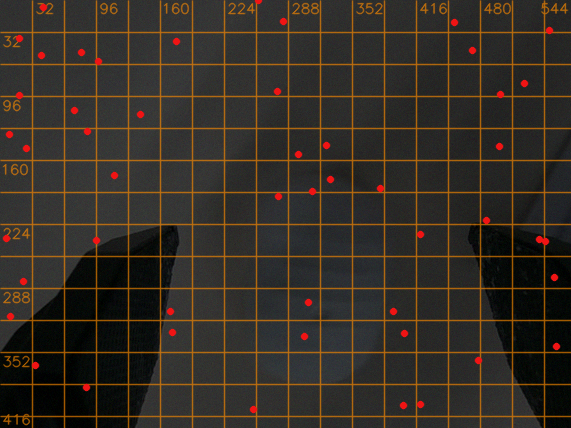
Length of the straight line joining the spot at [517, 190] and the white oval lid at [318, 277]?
roughly 6.8 centimetres
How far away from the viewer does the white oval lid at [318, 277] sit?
roughly 13.3 centimetres
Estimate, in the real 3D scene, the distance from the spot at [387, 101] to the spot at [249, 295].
roughly 7.2 centimetres
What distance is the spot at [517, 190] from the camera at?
roughly 13.7 centimetres
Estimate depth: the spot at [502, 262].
roughly 8.9 centimetres
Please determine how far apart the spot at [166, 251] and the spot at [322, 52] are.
roughly 7.7 centimetres
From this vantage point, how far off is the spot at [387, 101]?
roughly 13.4 centimetres
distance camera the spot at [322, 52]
roughly 13.3 centimetres
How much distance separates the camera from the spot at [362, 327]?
roughly 13.0 centimetres
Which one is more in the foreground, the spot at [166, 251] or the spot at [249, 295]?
the spot at [166, 251]
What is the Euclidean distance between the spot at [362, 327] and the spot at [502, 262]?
roughly 5.1 centimetres
